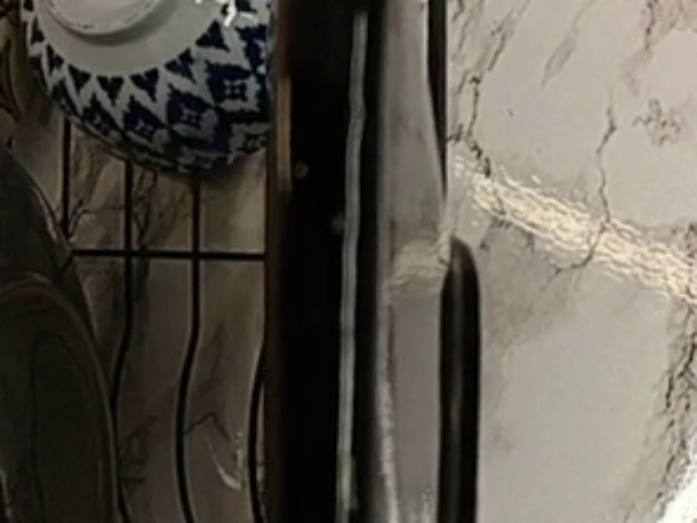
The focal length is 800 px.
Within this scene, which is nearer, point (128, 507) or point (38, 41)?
point (38, 41)

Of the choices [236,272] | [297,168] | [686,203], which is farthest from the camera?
[236,272]

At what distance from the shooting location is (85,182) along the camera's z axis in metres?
0.29

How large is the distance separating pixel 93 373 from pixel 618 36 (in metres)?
0.21

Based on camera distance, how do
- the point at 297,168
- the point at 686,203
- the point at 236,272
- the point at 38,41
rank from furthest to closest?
the point at 236,272 → the point at 686,203 → the point at 38,41 → the point at 297,168

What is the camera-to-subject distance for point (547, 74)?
263 mm

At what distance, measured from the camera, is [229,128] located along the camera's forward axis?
23.2 centimetres

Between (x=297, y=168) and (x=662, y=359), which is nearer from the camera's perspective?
(x=297, y=168)

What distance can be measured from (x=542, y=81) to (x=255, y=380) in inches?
5.73

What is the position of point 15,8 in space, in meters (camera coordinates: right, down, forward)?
(-0.117, -0.087, 0.251)

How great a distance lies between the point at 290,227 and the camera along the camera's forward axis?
51mm

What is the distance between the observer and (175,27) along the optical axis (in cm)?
20.8

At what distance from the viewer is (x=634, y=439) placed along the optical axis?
0.26 m

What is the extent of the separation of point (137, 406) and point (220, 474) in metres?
0.04

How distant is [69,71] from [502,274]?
15.6cm

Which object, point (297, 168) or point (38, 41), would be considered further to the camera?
point (38, 41)

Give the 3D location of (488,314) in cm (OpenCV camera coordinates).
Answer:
(4.8, 1.8, 27.0)

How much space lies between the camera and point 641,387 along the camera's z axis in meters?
0.26

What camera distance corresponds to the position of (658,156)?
0.26 meters

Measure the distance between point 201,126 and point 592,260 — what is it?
5.39 inches

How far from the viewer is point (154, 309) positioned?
28.6 centimetres

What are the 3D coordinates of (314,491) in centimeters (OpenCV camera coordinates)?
(-0.2, 1.5, 5.1)

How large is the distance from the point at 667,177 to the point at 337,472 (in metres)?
0.24
